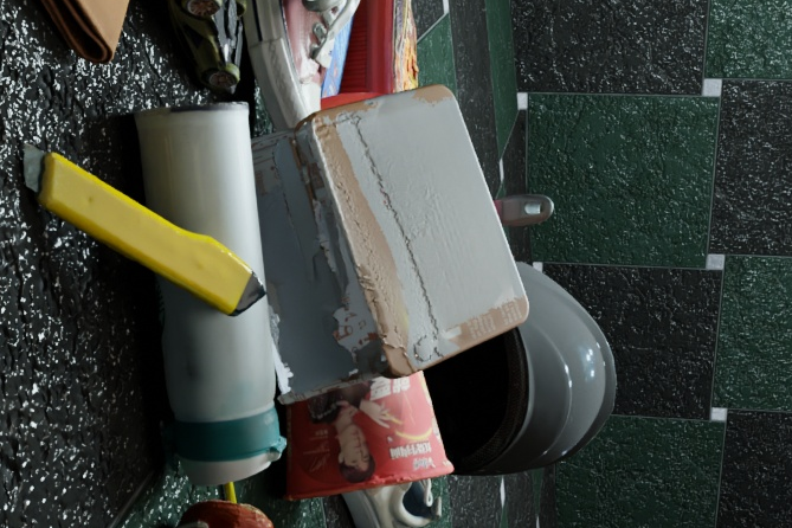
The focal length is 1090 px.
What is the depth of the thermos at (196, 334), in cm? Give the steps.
Opposite edges: (189, 107), (230, 482)
Actual span across the view ≈ 22.6 cm
Apparent span = sqrt((230 - 189)^2 + (482 - 107)^2) = 377 px
Depth = focal length * actual span / apparent span = 1090 * 22.6 / 377 = 65.3 cm
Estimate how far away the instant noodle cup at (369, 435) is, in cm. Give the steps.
Opposite edges: (285, 451), (438, 427)
Actual span across the view ≈ 12.5 cm
Apparent span = sqrt((438 - 285)^2 + (451 - 427)^2) = 155 px
Depth = focal length * actual span / apparent span = 1090 * 12.5 / 155 = 87.9 cm
